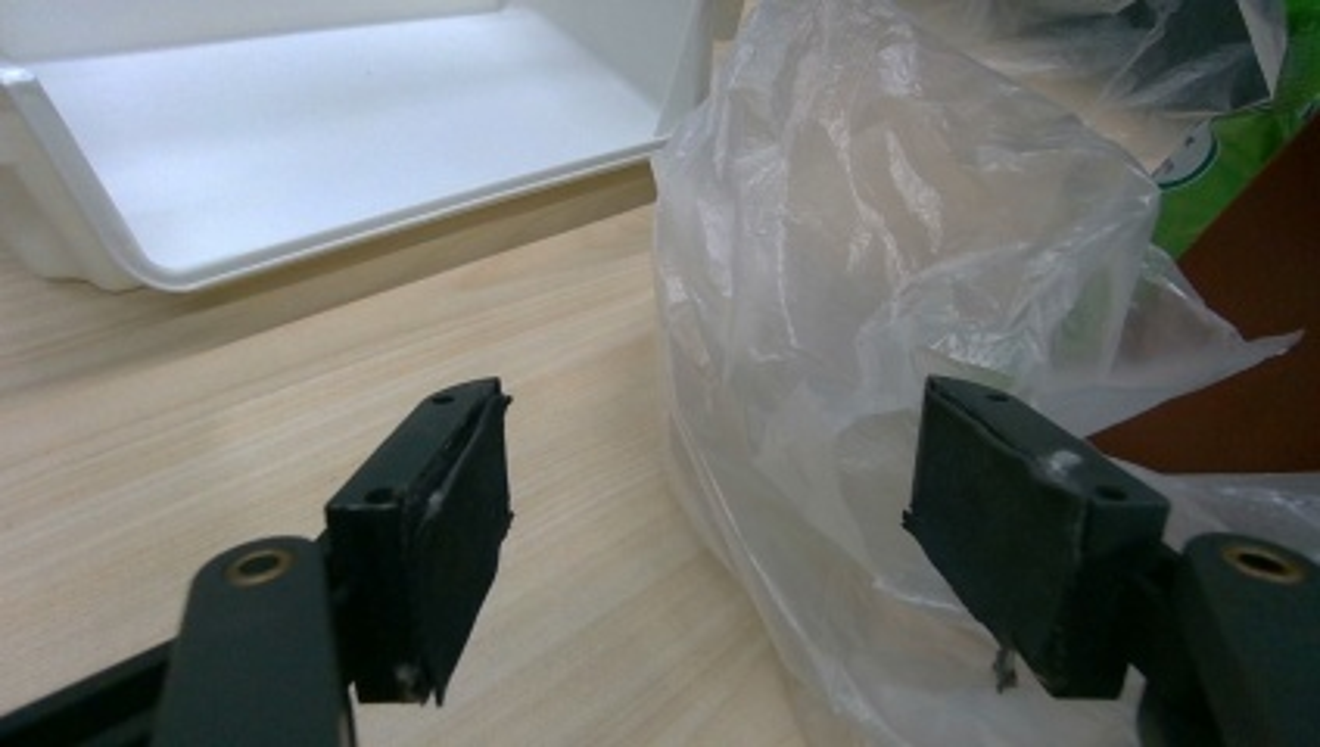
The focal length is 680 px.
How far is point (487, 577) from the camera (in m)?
0.093
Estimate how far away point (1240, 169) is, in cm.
14.1
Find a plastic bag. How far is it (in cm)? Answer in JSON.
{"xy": [904, 219], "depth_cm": 14.4}
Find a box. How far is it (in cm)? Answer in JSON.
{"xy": [235, 132], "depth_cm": 29.2}
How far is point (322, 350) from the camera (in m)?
0.225
